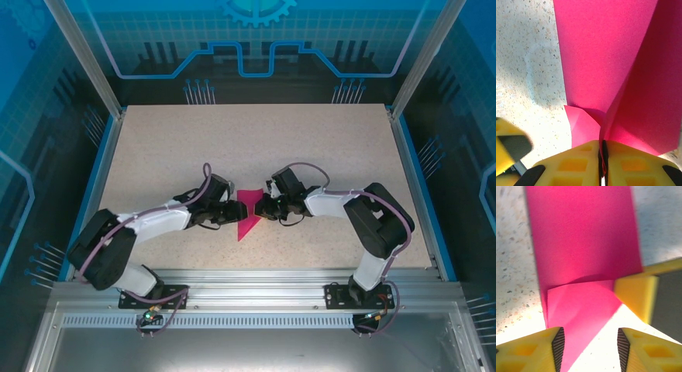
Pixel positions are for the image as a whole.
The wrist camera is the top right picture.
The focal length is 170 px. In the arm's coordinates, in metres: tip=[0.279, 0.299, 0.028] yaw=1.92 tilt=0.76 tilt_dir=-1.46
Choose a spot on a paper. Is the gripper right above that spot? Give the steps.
Paper: at (621, 60)
Where the gripper would land: (622, 134)
Error right in the picture ~ -0.003 m
Error up in the picture ~ 0.048 m
Picture right, in the arm's axes = (cos(yaw), sin(yaw)) = (cos(1.92), sin(1.92)) = (-0.342, 0.940)
Picture up, in the arm's axes = (-sin(yaw), cos(yaw)) = (-0.940, -0.342)
Move = error right * picture right + error up * picture up = -0.003 * (-0.342, 0.940) + 0.048 * (-0.940, -0.342) = (-0.044, -0.019) m
Goal = tip + move = (0.279, 0.299) + (-0.044, -0.019) = (0.235, 0.280) m
Length of the move = sqrt((-0.044)**2 + (-0.019)**2) = 0.048 m
Lined up (within 0.02 m)? 0.048 >= 0.02, so no
